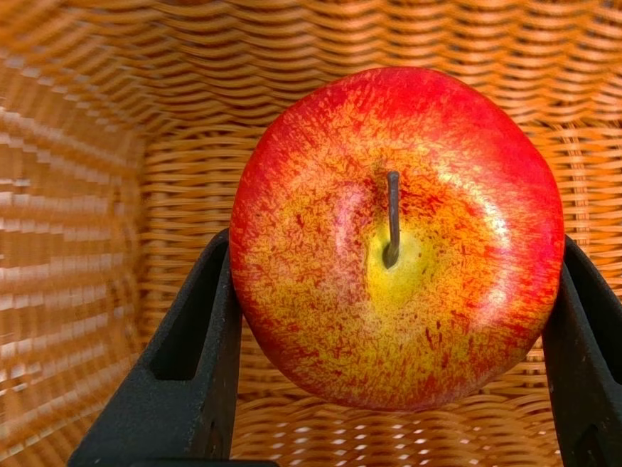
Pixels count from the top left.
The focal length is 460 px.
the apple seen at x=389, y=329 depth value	0.09 meters
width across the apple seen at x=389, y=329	0.07 meters
